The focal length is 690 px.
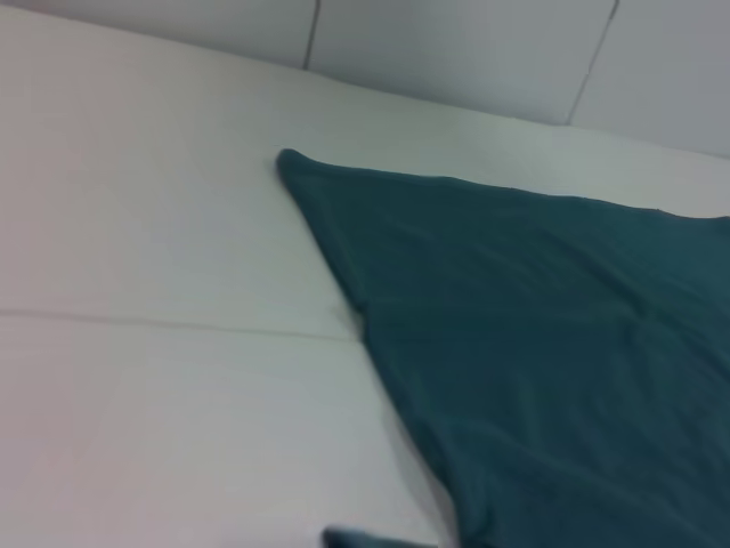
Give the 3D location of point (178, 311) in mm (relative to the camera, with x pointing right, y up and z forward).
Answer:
(-96, -17, 374)

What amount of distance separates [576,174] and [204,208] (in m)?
0.496

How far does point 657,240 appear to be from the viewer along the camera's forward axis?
670mm

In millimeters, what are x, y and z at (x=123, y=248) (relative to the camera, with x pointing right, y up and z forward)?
(-139, 18, 416)

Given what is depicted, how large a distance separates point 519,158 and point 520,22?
23.4 cm

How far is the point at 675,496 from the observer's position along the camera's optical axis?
0.344 meters

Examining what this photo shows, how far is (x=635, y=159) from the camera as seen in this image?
0.959 m

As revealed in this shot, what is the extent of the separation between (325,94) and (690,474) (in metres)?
0.613

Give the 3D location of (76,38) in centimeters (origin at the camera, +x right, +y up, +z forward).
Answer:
(-30.4, 26.1, 76.2)

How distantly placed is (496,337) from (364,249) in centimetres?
11.6

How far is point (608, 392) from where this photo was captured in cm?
41.2

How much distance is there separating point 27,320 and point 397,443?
0.611 ft

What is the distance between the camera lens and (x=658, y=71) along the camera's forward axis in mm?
1012

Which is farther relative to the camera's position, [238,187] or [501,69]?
[501,69]

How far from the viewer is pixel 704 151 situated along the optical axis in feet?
3.615

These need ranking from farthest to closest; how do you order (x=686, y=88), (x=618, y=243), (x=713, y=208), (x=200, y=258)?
(x=686, y=88), (x=713, y=208), (x=618, y=243), (x=200, y=258)

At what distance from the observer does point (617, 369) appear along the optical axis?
0.437m

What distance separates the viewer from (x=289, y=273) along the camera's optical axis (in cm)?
44.0

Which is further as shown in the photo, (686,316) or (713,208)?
(713,208)

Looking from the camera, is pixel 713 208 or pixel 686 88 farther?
pixel 686 88

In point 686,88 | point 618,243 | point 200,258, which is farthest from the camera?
point 686,88

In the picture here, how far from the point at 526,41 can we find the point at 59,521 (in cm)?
87.6

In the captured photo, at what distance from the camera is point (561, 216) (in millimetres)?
663
